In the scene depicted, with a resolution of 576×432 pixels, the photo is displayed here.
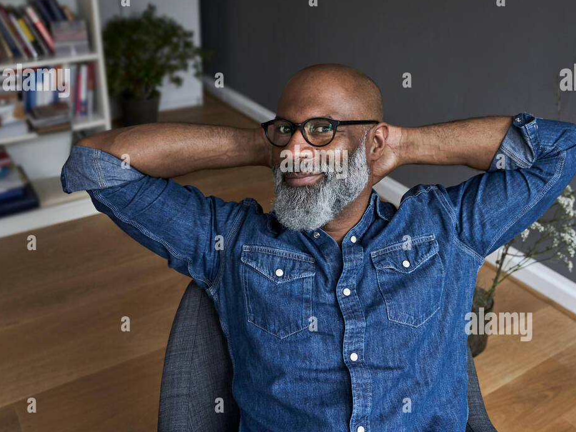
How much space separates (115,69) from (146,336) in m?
2.03

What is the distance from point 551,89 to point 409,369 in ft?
4.92

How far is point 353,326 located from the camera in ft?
4.20

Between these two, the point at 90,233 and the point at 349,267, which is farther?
the point at 90,233

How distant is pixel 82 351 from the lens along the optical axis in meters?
2.43

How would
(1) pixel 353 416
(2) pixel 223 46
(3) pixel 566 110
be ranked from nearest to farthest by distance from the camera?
1. (1) pixel 353 416
2. (3) pixel 566 110
3. (2) pixel 223 46

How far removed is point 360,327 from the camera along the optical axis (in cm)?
128

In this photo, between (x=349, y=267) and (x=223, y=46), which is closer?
(x=349, y=267)

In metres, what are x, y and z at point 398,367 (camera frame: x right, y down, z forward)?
(0.22, 0.30, 1.28)

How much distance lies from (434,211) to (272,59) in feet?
9.44

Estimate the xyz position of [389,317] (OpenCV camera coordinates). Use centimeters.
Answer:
(20, 20, 129)

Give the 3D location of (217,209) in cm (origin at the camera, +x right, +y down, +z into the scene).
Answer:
(-15, -2, 143)

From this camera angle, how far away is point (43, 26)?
10.2 ft

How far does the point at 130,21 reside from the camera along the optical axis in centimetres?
404

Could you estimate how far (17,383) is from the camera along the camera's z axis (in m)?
2.28

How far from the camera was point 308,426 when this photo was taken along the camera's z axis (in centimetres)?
128

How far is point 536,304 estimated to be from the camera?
2613 mm

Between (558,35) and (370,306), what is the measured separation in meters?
1.50

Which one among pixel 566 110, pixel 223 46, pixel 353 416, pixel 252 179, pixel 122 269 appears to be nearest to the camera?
pixel 353 416

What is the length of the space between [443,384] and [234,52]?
362cm

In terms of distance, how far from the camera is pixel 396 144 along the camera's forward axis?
142 centimetres

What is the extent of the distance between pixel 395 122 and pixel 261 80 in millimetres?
1362

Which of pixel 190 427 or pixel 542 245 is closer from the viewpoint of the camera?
pixel 190 427
